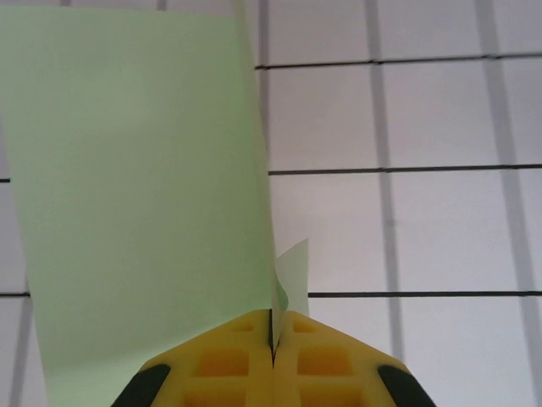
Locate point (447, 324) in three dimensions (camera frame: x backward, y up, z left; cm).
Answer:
(-25.2, -9.0, -13.5)

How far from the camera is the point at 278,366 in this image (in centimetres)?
6.4

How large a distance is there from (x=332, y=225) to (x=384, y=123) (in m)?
0.099

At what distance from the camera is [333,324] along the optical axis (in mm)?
257

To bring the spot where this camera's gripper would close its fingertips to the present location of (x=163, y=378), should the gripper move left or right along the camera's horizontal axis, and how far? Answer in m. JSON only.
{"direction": "left", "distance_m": 0.021}

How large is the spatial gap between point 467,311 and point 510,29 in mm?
247

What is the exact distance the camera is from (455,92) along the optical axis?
11.23 inches

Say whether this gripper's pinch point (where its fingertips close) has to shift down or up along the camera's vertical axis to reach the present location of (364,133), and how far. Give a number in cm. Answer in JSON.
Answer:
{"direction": "up", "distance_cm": 9.5}

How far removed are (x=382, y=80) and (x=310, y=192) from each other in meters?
0.119

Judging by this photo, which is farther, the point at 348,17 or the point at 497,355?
the point at 348,17

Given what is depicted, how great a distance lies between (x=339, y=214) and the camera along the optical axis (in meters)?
0.273

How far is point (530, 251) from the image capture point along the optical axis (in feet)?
0.844

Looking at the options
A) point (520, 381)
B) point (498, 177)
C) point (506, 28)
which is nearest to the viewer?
point (520, 381)

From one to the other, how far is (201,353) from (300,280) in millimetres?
201

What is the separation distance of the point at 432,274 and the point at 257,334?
0.225m

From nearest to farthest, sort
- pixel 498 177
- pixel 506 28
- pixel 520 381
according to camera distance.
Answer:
pixel 520 381
pixel 498 177
pixel 506 28

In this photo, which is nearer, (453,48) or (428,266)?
(428,266)

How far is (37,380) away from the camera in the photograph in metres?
0.265

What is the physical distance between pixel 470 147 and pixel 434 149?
0.030m

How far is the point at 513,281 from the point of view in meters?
0.254

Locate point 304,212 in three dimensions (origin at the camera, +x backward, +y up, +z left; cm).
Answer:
(-27.5, -0.6, -2.9)

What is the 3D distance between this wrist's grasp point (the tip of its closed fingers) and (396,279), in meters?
0.195

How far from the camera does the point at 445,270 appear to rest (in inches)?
10.20

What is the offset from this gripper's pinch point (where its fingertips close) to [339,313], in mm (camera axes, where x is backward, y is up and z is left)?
(-165, -49, -53)

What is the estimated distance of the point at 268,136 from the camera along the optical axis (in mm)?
290

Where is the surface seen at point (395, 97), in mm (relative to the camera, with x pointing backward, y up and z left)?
(-288, 93, -109)
